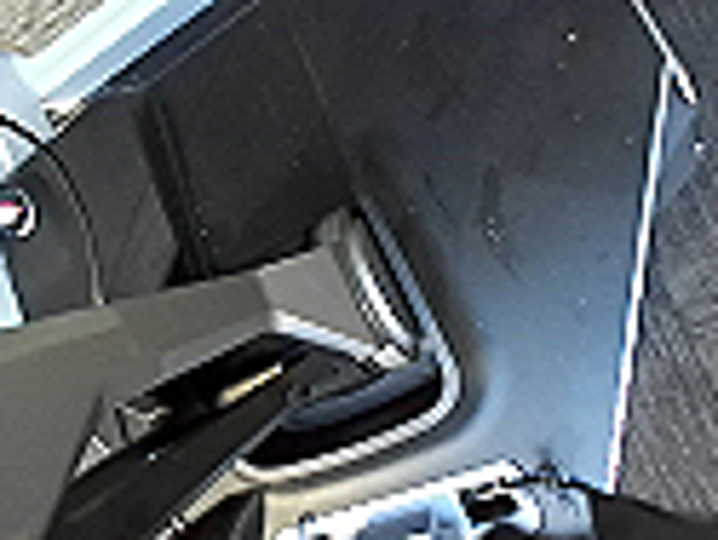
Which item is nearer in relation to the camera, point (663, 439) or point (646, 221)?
point (646, 221)

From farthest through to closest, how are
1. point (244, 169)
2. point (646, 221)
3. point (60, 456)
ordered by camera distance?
point (244, 169), point (646, 221), point (60, 456)

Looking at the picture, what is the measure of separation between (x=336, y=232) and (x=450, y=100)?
5.85 inches

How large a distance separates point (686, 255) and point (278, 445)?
530 mm

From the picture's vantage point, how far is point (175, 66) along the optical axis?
548 mm

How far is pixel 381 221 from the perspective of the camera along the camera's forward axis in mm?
383

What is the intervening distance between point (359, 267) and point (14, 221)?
0.433 m

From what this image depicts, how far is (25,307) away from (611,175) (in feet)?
1.979

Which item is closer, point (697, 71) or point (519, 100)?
point (519, 100)

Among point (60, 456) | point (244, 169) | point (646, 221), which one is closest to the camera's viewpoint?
point (60, 456)

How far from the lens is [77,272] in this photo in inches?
20.90

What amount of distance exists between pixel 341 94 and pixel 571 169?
0.646 ft

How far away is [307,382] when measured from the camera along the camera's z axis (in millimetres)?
278

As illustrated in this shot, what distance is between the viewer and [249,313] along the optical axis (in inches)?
9.47

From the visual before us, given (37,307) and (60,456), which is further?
(37,307)

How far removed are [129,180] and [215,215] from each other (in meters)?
0.097

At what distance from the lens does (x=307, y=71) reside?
0.483 metres

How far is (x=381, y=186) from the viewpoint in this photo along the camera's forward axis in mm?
420

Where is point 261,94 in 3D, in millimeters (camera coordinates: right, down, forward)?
(-98, -176, 501)

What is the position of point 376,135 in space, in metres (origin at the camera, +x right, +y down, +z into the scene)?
(0.014, -0.113, 0.423)

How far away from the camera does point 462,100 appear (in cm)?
40.0

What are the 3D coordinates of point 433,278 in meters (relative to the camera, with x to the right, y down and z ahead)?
(0.060, 0.007, 0.405)

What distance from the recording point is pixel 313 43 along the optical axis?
44.3cm
